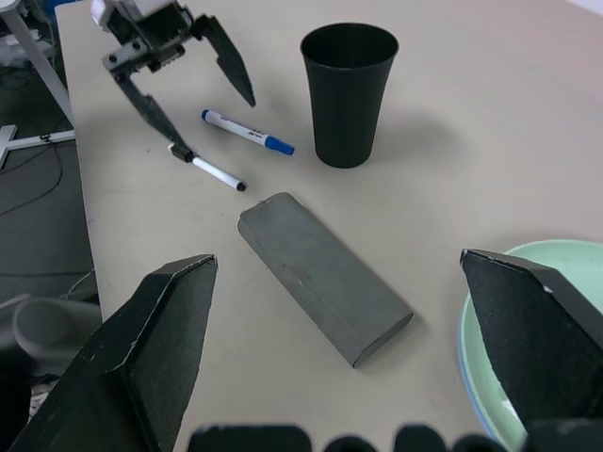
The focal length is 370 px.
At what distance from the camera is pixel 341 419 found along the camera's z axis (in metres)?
0.239

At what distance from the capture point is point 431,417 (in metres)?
0.238

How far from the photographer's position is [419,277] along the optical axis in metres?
0.301

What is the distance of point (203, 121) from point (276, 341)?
289 millimetres

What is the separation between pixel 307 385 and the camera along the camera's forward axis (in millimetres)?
254

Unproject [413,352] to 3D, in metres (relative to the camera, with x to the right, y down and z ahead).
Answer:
(0.082, 0.089, 0.264)

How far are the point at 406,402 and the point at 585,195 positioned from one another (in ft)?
0.880

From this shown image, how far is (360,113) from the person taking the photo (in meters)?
0.330

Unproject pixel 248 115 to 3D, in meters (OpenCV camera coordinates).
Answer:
(-0.061, -0.136, 0.447)

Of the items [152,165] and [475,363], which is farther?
[152,165]

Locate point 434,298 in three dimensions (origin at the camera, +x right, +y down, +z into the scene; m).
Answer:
(0.106, 0.055, 0.288)

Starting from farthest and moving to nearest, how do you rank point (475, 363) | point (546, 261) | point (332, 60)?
point (332, 60), point (546, 261), point (475, 363)

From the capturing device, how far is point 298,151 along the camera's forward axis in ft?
1.324

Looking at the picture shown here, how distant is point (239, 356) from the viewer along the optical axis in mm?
268

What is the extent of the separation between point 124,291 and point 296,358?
0.156 m

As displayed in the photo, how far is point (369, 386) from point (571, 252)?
0.184 m

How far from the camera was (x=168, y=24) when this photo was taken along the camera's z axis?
311 mm

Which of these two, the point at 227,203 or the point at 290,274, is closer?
the point at 290,274

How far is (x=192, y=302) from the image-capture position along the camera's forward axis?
87mm

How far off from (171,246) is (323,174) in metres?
0.164

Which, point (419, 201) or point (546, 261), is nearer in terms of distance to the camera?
point (546, 261)

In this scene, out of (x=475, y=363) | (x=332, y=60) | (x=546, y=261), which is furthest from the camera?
(x=332, y=60)
